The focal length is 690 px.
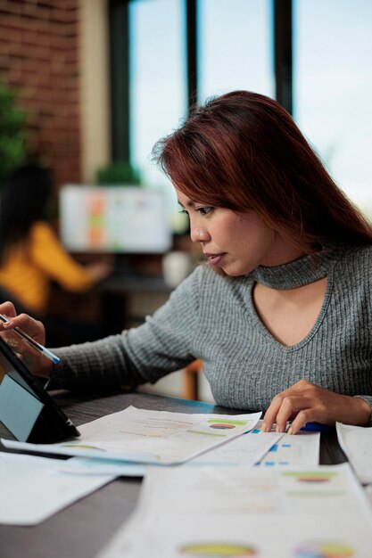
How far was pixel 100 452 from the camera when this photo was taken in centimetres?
87

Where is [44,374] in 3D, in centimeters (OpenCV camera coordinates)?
(-28, 19, 136)

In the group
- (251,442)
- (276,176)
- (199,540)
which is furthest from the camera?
(276,176)

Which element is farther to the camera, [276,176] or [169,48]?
[169,48]

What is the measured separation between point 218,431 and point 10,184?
2.70 metres

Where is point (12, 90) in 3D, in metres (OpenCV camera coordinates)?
(-1.02, -1.11, 4.03)

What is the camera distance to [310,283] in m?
1.33

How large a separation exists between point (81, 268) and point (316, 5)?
187 cm

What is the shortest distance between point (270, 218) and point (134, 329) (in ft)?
1.44

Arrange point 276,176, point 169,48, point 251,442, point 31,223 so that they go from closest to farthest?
1. point 251,442
2. point 276,176
3. point 31,223
4. point 169,48

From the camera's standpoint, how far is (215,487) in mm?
728

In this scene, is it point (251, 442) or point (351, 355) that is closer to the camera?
point (251, 442)

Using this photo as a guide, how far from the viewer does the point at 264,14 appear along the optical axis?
3.77 m

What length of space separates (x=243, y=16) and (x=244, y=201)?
2949 millimetres

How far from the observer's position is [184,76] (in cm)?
413

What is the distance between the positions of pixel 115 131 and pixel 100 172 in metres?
0.35

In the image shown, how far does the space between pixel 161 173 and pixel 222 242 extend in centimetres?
19

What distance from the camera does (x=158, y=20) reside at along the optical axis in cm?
427

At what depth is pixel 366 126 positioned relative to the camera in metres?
3.43

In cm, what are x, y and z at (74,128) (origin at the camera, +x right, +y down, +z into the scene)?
(-72, -97, 441)

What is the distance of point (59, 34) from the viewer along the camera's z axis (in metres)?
4.35

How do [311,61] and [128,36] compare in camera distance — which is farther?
[128,36]

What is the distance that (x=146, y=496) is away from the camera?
0.71m
